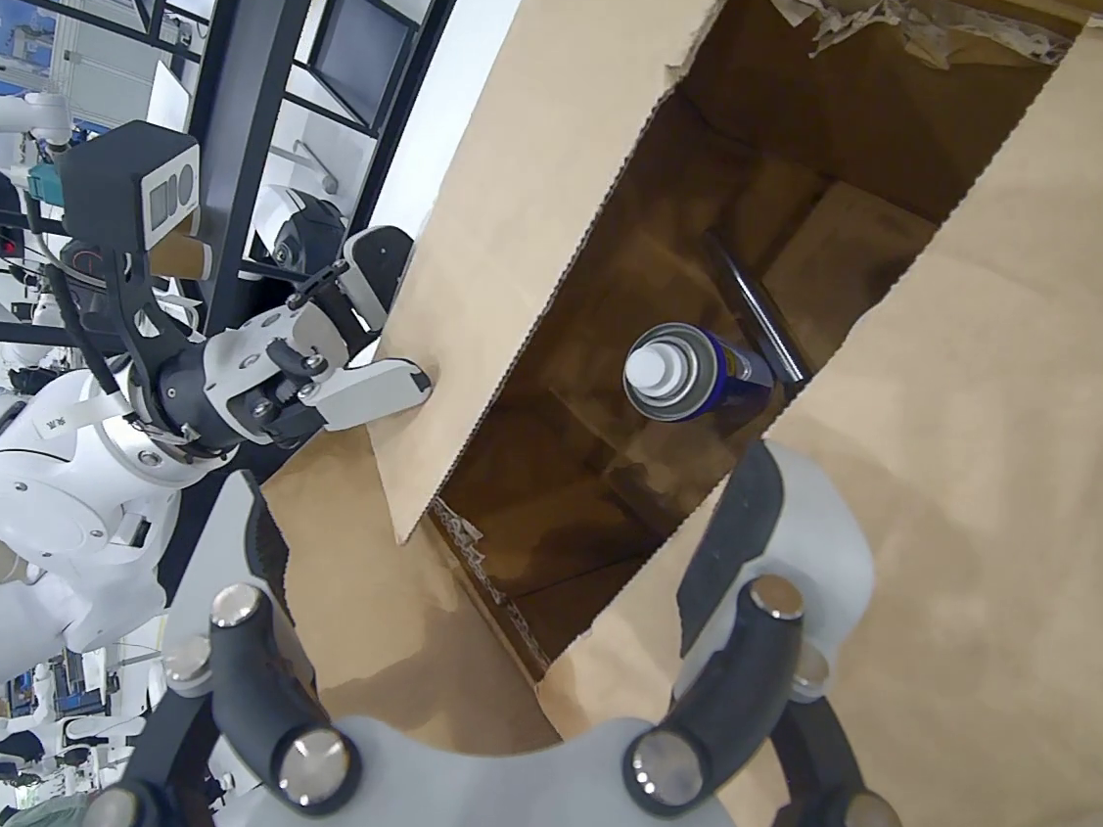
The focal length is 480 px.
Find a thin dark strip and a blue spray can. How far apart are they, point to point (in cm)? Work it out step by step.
Thin dark strip: pixel (754, 310), depth ≈ 26.2 cm
Blue spray can: pixel (673, 375), depth ≈ 18.8 cm
Gap in the image plane ≈ 8.5 cm
Depth gap = 26.2 − 18.8 = 7.4 cm
Distance = √(gap in the image plane² + depth gap²) = √(8.5² + 7.4²) = 11.3 cm
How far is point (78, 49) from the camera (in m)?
2.73
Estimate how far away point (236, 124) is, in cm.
63.8
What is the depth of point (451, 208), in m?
0.20
